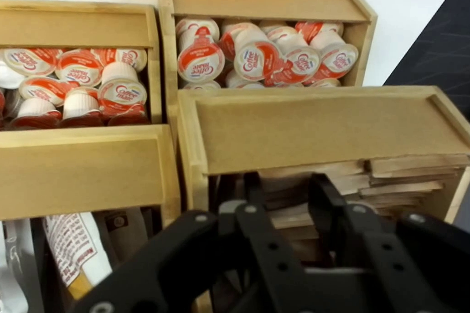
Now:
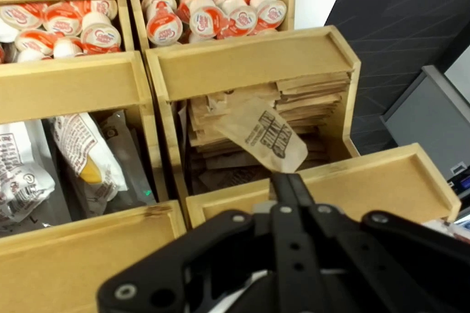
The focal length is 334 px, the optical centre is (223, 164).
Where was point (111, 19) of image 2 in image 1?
[138, 72]
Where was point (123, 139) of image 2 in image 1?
[134, 232]
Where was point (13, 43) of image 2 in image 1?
[17, 90]
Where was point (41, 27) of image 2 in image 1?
[52, 74]
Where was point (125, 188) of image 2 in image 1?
out of view
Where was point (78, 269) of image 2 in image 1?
out of view
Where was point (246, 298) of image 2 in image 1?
on the gripper
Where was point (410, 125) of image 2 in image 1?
hidden
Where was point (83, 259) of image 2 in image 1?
out of view
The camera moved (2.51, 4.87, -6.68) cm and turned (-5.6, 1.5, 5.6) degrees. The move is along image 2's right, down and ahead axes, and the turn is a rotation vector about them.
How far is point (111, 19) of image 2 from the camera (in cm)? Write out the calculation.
Same point in image 1: (138, 72)
Lens distortion: small
With the camera's turn undone = (138, 72) rotated by (5.6, -1.5, -5.6) degrees = (115, 45)
Shift in y = 45 - 19 = 26 px
Pixels from centre = 45 - 164 = -119 px
Depth = (focal length * move down - pixels from centre * move ahead) / shift = (334 * 4.87 - (-119) * (-6.68)) / 26 = (1626.58 - 794.92) / 26 = 831.66 / 26 = 32.0 cm
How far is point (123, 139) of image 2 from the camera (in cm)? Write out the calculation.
Same point in image 1: (134, 232)
Lens distortion: small
With the camera's turn undone = (134, 232) rotated by (5.6, -1.5, -5.6) degrees = (132, 208)
Shift in y = 208 - 139 = 69 px
Pixels from centre = 208 - 164 = 44 px
Depth = (focal length * move down - pixels from centre * move ahead) / shift = (334 * 4.87 - 44 * (-6.68)) / 69 = (1626.58 - (-293.92)) / 69 = 1920.5 / 69 = 27.8 cm
